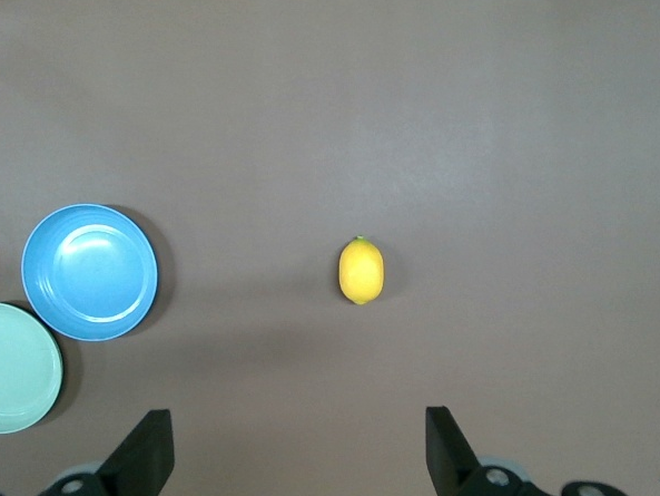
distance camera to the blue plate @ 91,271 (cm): 63.2
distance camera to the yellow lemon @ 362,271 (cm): 56.7
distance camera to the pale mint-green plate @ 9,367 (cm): 64.7
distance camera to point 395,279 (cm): 62.3
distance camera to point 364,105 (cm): 60.6
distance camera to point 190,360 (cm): 64.4
